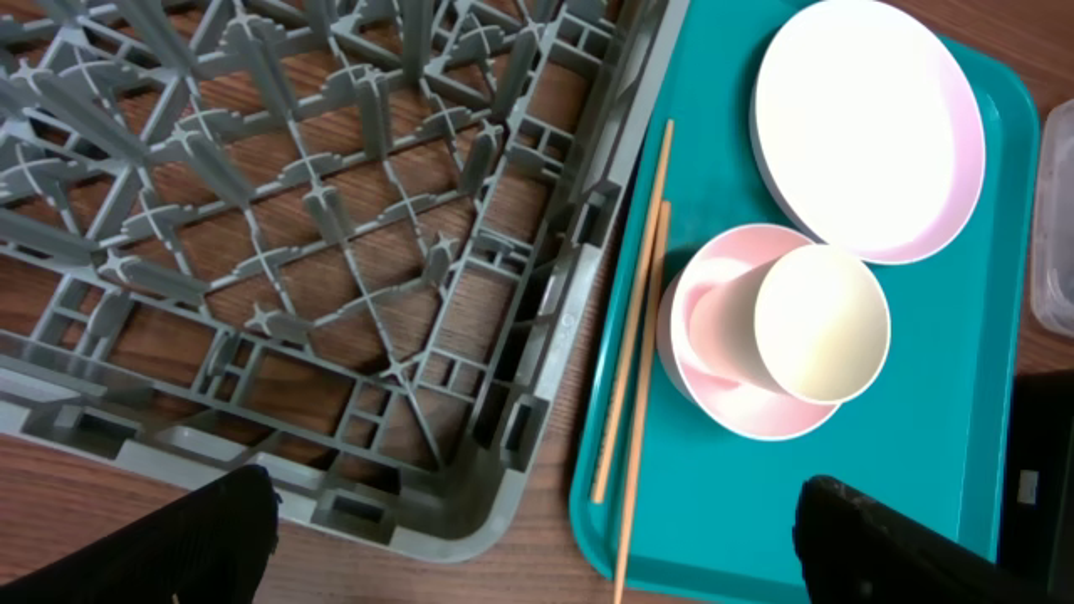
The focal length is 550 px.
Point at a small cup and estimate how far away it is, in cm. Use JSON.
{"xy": [789, 329], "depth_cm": 26.0}
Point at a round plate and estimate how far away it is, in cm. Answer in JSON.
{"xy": [866, 131], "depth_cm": 38.1}
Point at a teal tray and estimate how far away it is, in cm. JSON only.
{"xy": [912, 443], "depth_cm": 37.2}
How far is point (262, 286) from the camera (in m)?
0.284
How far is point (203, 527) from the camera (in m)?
0.075
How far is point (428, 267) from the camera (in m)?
0.245
